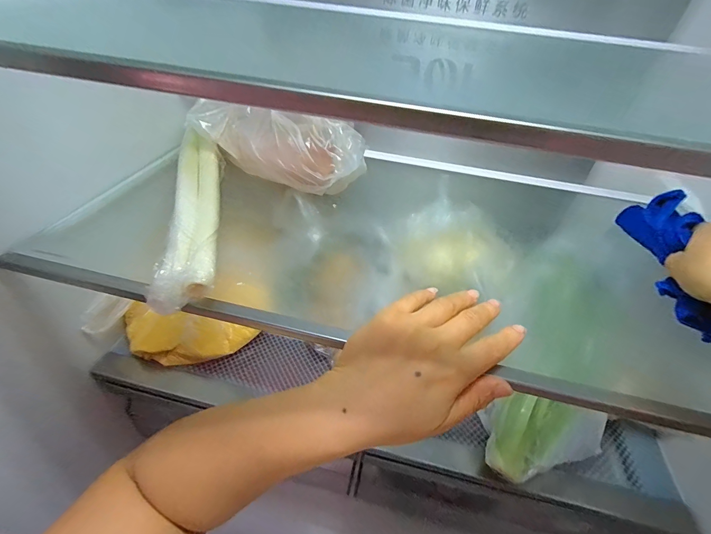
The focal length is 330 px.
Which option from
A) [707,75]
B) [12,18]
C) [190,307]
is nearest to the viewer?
[190,307]

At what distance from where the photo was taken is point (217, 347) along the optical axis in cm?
42.0

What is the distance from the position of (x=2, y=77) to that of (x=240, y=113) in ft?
0.694

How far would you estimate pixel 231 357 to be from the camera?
43.2 cm

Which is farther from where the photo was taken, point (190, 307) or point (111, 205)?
point (111, 205)

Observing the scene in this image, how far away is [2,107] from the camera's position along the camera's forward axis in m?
0.238

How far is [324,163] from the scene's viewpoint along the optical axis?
0.363 m

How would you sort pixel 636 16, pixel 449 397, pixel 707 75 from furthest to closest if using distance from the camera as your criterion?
1. pixel 636 16
2. pixel 707 75
3. pixel 449 397

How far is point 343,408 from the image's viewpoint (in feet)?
0.684

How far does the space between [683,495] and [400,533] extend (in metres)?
0.378

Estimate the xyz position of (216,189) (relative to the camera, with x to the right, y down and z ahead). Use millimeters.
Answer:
(-156, -87, 370)

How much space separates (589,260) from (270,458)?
397mm

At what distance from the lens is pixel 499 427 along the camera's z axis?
1.097 feet

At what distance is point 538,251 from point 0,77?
1.655 feet

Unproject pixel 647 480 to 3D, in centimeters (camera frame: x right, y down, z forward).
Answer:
(33.1, 24.2, 37.5)

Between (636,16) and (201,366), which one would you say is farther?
(636,16)

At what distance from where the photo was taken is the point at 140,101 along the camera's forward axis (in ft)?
1.274

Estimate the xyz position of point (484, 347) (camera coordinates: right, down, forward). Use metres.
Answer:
(0.088, 0.055, 0.226)

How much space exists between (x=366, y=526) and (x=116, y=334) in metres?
0.481

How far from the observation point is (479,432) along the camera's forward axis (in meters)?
0.381

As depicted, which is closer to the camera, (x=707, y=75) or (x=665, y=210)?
(x=665, y=210)

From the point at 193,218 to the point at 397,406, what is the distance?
243 millimetres

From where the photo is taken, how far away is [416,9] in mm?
378
